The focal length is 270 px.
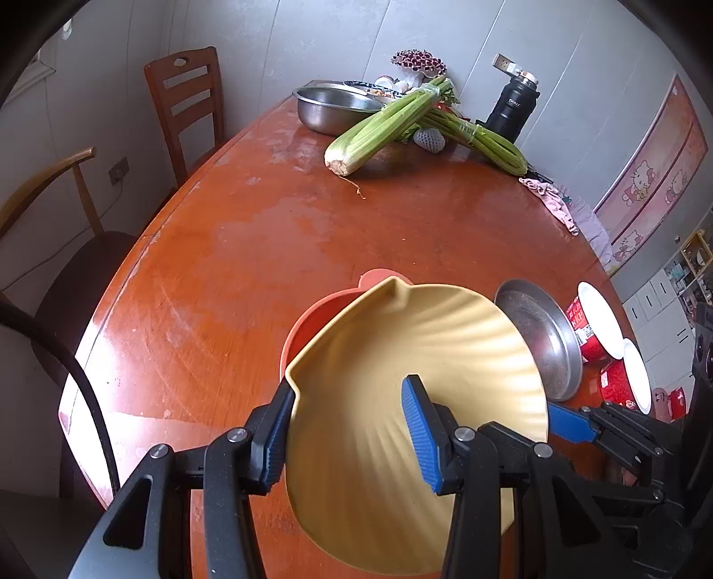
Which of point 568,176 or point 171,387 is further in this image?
point 568,176

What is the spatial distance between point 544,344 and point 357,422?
0.242 meters

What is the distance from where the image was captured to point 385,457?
117 mm

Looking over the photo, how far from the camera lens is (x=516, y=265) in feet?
1.038

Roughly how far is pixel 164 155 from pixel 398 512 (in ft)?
4.643

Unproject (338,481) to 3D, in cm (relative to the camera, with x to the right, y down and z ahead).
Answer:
(-0.7, 7.3, 10.1)

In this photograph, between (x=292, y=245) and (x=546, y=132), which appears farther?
(x=546, y=132)

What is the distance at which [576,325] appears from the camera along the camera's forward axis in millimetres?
237

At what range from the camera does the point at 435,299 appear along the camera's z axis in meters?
0.154

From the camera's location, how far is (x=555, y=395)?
21.0 centimetres

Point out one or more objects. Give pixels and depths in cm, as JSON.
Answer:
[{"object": "steel basin", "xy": [329, 107], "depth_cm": 33.4}, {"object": "black flask", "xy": [512, 107], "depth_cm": 48.4}, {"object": "pink cloth", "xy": [553, 200], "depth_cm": 50.7}, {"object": "yellow shell-shaped plate", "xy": [401, 338], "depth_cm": 15.2}]

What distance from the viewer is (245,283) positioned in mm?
202

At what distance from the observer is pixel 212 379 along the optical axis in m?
0.157

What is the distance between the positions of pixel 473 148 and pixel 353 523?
26.11 inches

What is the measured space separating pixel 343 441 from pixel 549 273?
395 mm

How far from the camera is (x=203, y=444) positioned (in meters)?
0.133

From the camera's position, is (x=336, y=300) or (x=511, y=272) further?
(x=511, y=272)

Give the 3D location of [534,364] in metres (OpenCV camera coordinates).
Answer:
(0.110, 0.032, 0.138)
